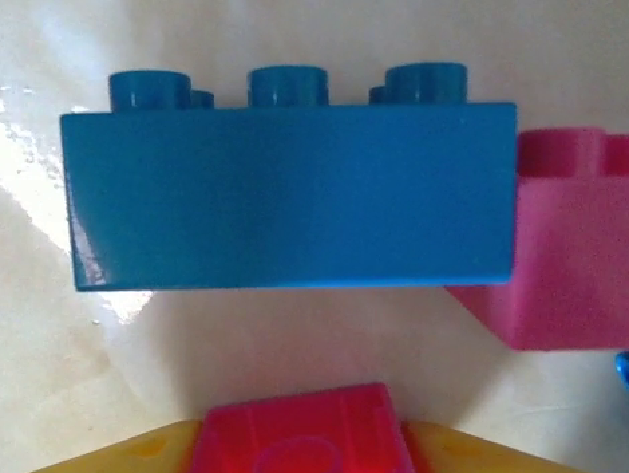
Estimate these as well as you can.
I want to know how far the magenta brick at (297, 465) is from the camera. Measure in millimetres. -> ~77 millimetres.
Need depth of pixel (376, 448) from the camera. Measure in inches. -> ~3.1 inches.
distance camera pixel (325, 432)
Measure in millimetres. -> ~83 millimetres.
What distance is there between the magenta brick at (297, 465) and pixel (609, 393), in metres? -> ~0.057 metres.
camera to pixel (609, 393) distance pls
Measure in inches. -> ~3.6 inches.
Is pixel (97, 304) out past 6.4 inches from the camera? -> No.
